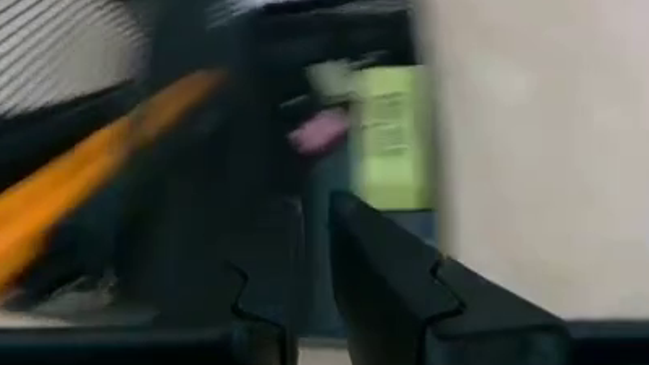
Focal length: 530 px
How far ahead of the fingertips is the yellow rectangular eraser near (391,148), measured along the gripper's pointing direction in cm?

Something like 7.1 centimeters.

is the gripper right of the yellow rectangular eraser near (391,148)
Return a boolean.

false

